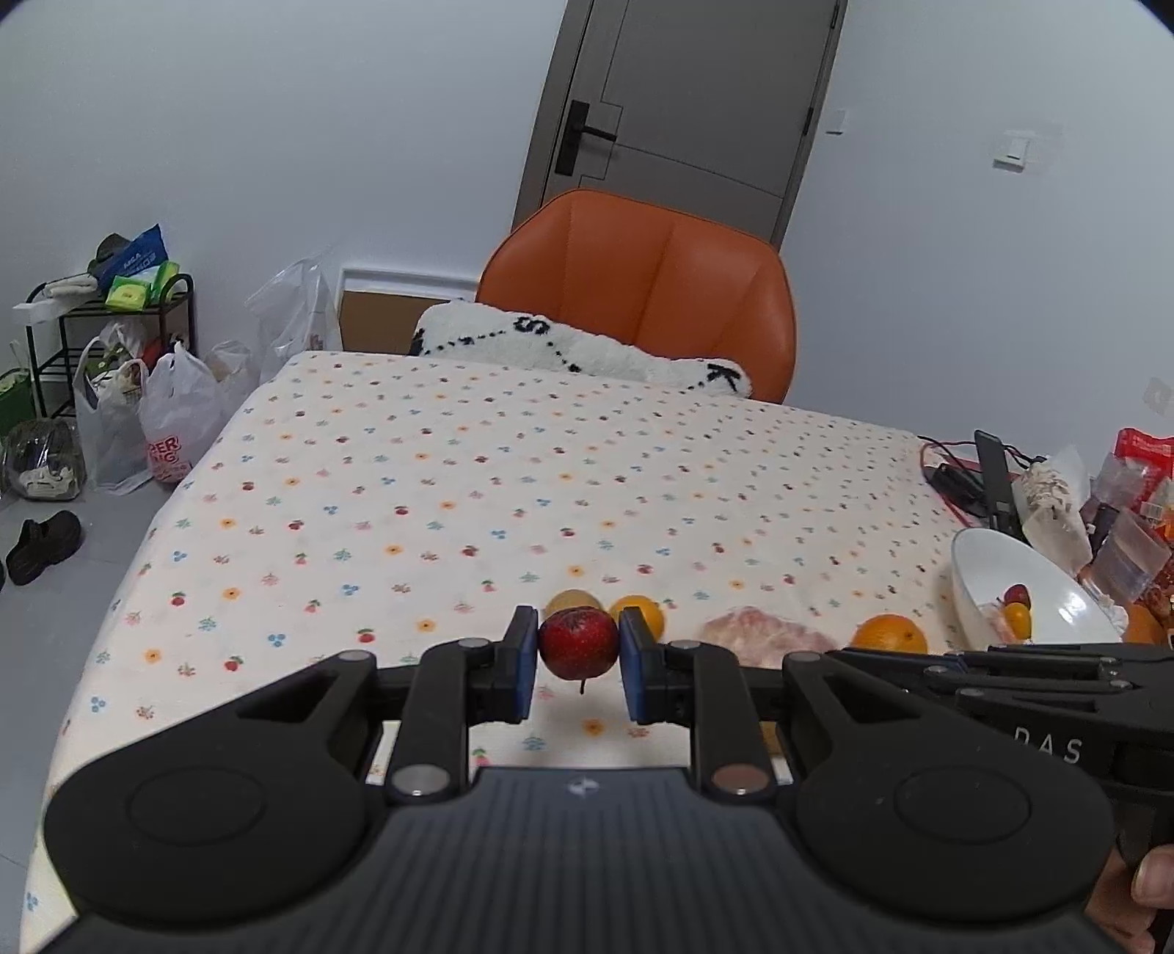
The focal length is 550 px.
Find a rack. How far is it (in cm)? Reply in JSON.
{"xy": [191, 321], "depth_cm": 134.1}
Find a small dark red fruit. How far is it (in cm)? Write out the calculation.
Location: (577, 643)
Endpoints: (578, 606), (578, 681)
Size in the image = 681 − 606 = 75 px
Real size ≈ 2.1 cm
Distance from the camera = focal length × real size ÷ size in the image = 550 × 2.1 ÷ 75 = 15.4 cm
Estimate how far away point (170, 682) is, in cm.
15.2
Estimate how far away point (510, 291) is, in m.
0.75
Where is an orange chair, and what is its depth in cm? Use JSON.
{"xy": [646, 285], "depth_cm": 79.9}
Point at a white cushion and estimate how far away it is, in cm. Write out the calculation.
Location: (580, 348)
Endpoints: (416, 325), (741, 367)
Size in the image = √((741 − 416)² + (367 − 325)²) = 328 px
Real size ≈ 45.8 cm
Distance from the camera = focal length × real size ÷ size in the image = 550 × 45.8 ÷ 328 = 76.8 cm
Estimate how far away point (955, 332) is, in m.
0.99
